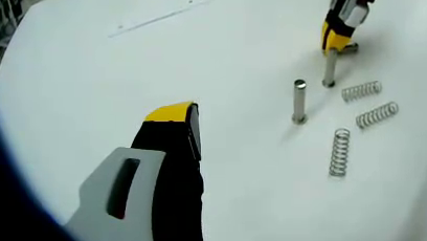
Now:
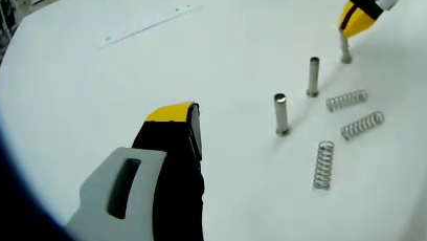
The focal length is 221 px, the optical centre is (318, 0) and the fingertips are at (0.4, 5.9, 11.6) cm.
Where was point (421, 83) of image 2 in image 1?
out of view
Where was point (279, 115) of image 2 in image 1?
[297, 102]
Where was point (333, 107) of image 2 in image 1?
[348, 97]
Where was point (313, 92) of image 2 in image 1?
[329, 82]
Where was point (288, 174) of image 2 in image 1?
[303, 162]
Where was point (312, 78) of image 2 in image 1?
[329, 67]
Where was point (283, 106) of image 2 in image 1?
[302, 92]
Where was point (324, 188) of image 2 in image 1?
[339, 175]
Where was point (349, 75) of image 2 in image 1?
[363, 68]
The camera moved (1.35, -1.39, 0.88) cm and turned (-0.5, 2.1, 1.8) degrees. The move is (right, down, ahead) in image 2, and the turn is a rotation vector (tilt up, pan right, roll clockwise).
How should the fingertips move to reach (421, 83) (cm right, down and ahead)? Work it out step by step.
Match in image 1: out of view, so can't triangulate
Depth ≈ 29.9 cm
Right of the camera ≈ 15.9 cm
Down from the camera ≈ 12.7 cm
Offset = (right, down, depth) - fingertips = (15.9, 12.7, 29.9) - (0.4, 5.9, 11.6) = (15.5, 6.8, 18.3) cm
Between the fingers? no
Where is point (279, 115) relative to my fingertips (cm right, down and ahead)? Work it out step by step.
Match in image 1: (297, 102)
Lens distortion: too large to triangulate
Depth ≈ 19.9 cm
Right of the camera ≈ -3.9 cm
Down from the camera ≈ 11.5 cm
Offset = (right, down, depth) - fingertips = (-3.9, 11.5, 19.9) - (0.4, 5.9, 11.6) = (-4.3, 5.6, 8.3) cm
Between the fingers? no
